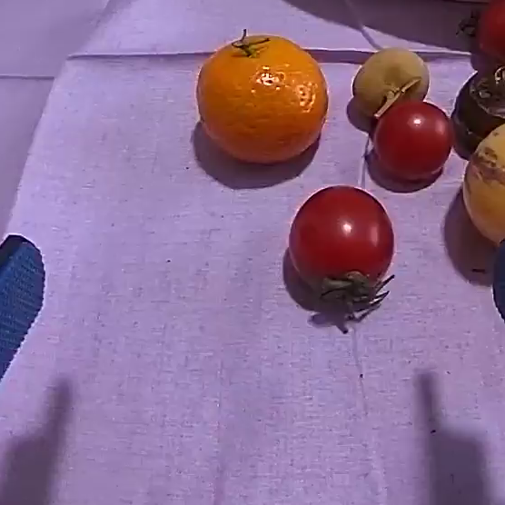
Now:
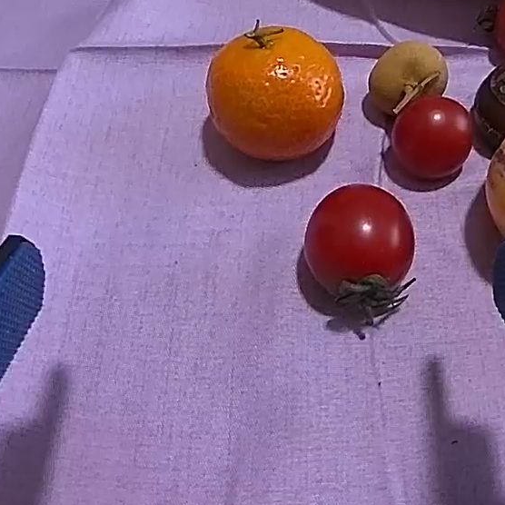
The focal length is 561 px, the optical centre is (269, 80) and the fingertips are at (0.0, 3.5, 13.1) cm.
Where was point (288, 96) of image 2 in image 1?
[274, 102]
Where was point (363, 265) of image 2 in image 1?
[344, 263]
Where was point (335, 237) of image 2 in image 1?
[317, 236]
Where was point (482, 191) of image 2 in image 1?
[460, 192]
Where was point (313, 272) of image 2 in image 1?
[297, 269]
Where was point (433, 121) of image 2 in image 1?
[414, 124]
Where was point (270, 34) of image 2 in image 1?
[256, 44]
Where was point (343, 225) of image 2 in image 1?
[325, 225]
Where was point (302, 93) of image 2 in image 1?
[288, 99]
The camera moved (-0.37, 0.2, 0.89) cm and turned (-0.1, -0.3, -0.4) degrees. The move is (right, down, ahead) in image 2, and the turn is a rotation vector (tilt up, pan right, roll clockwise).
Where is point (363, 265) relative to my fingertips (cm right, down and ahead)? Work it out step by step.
Match in image 1: (344, 263)
Lens distortion: too large to triangulate
Depth by eye ≈ 14.0 cm
Right of the camera ≈ 2.5 cm
Down from the camera ≈ 4.9 cm
Offset = (right, down, depth) - fingertips = (2.5, 4.9, 14.0) - (0.0, 3.5, 13.1) = (2.5, 1.4, 0.9) cm
Between the fingers? maybe
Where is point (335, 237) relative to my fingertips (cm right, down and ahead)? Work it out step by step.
Match in image 1: (317, 236)
Lens distortion: too large to triangulate
Depth by eye ≈ 14.5 cm
Right of the camera ≈ 1.8 cm
Down from the camera ≈ 4.2 cm
Offset = (right, down, depth) - fingertips = (1.8, 4.2, 14.5) - (0.0, 3.5, 13.1) = (1.8, 0.7, 1.4) cm
Between the fingers? maybe
